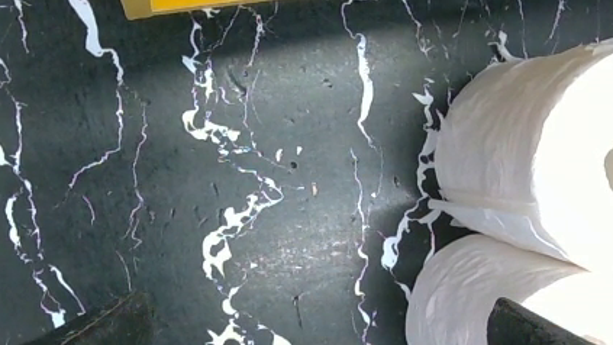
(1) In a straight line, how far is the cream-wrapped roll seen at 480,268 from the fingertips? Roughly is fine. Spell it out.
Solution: Seven inches
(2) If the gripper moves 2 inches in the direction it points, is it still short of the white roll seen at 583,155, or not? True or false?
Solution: True
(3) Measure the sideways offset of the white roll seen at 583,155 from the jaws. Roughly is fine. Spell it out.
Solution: Right five inches
